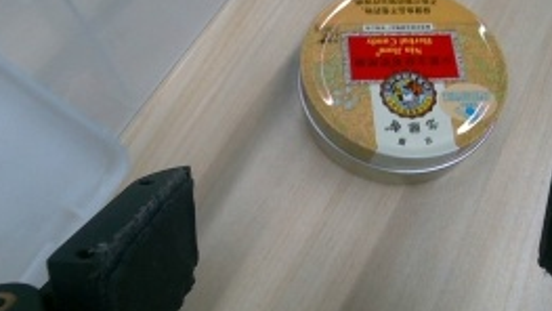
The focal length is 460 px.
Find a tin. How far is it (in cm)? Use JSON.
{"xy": [404, 78], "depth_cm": 15.0}
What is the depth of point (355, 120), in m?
0.143
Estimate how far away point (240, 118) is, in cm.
16.9
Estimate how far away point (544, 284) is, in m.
0.150
